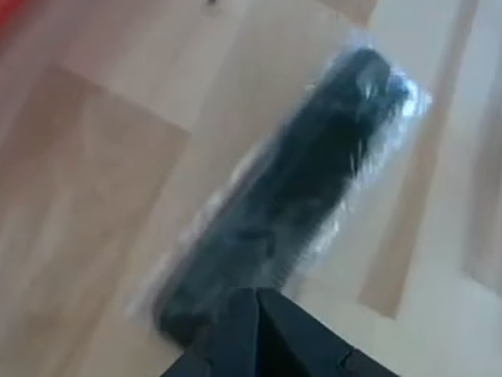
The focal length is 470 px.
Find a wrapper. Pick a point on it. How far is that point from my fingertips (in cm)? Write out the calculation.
Where the fingertips would meet: at (261, 310), depth ~ 11.0 cm
Wrapper: at (268, 223), depth ~ 15.0 cm
Forward = object depth - fingertip depth = 15.0 - 11.0 = 4.0 cm
Right of the fingertips ~ 0.6 cm
Down from the fingertips ~ -2.1 cm
Distance = sqrt(forward**2 + right**2 + down**2) = sqrt(4.0**2 + 0.6**2 + (-2.1)**2) = 4.6 cm
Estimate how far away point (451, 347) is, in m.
0.163
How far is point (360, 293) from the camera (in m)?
0.157
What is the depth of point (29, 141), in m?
0.134
